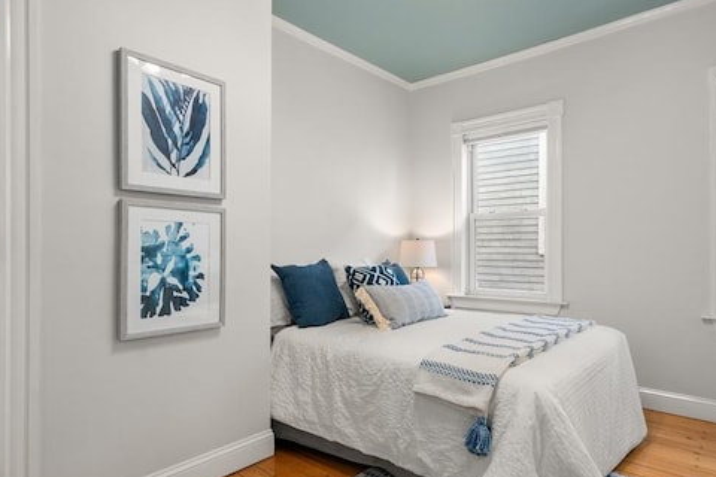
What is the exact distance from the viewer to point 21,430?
1.68m

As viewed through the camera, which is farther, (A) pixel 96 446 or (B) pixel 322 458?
(B) pixel 322 458

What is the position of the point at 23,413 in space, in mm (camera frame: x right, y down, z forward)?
(-1162, 614, 1689)

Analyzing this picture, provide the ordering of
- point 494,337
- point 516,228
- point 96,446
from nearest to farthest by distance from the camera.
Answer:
point 96,446 < point 494,337 < point 516,228

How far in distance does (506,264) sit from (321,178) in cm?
169

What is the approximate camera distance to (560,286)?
3.45 m

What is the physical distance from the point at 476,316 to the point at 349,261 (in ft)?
3.94

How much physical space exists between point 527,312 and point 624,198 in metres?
1.11

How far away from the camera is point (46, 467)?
1.75 m

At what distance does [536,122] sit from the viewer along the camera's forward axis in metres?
3.64

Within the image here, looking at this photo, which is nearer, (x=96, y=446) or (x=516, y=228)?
(x=96, y=446)

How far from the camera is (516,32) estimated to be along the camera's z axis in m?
3.35

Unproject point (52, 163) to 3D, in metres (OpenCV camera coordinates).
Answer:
(-1.11, -0.27, 1.81)

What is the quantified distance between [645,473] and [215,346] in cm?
220

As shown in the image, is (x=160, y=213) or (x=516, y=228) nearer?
(x=160, y=213)

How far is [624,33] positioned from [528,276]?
1884 mm

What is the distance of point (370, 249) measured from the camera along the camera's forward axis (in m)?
4.01

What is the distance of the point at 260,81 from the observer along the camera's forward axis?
2.54 metres

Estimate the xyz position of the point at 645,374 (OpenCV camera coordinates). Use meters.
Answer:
(1.97, 0.94, 3.03)

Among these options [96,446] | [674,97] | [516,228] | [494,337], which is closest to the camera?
[96,446]

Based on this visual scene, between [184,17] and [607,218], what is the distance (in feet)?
9.53

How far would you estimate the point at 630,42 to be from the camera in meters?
3.17

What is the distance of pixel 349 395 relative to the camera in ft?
7.47
